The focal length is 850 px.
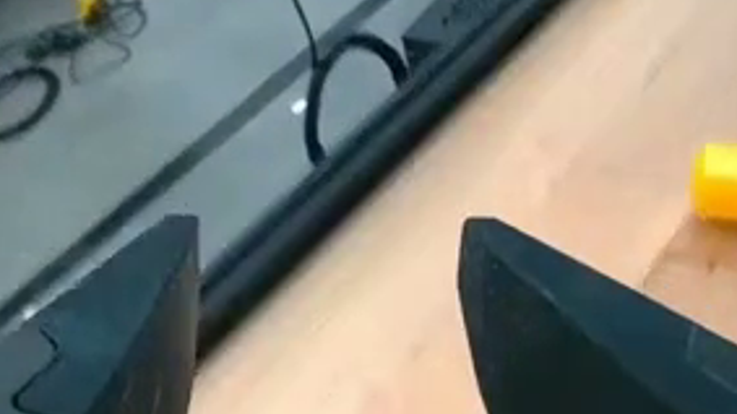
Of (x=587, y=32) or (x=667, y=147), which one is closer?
(x=667, y=147)

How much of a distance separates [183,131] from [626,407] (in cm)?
187.9

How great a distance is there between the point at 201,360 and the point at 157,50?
1989mm

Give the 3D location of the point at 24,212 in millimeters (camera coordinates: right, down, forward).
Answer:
(-763, 14, 1800)

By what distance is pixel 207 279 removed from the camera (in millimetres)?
331

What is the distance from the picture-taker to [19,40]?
2.415 m

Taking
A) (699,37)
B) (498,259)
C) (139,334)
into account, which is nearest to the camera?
(139,334)

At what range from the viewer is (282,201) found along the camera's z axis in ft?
1.157

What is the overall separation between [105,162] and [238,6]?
0.640 metres

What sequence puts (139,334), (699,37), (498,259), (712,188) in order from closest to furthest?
(139,334), (498,259), (712,188), (699,37)

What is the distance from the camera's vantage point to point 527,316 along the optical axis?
9.0 centimetres

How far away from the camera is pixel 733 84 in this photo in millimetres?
374

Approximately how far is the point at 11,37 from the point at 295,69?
3.460 ft

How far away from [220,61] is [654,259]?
1.858 metres

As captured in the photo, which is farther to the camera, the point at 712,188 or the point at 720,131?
the point at 720,131

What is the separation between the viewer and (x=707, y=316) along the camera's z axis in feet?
0.972

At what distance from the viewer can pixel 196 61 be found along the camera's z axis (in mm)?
2100

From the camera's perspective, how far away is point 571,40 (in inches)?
16.47

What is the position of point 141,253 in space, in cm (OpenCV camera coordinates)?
(-2.5, 0.5, 9.2)

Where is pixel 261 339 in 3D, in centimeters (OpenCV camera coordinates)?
(-4.2, 5.0, 32.6)

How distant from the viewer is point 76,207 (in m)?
1.774

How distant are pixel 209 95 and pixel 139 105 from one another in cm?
18.9

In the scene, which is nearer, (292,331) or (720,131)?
(292,331)
